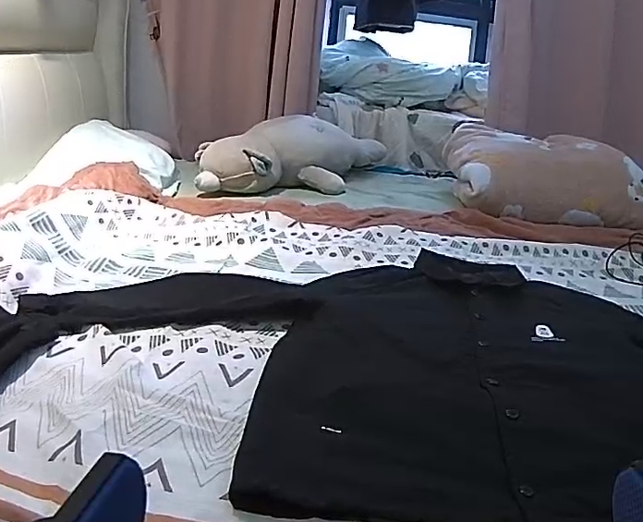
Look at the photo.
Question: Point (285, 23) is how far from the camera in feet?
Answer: 5.8 feet

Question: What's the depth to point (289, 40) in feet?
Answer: 5.9 feet

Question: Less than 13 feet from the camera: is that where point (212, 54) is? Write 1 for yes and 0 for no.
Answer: 1

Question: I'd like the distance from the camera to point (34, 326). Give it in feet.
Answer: 2.0 feet

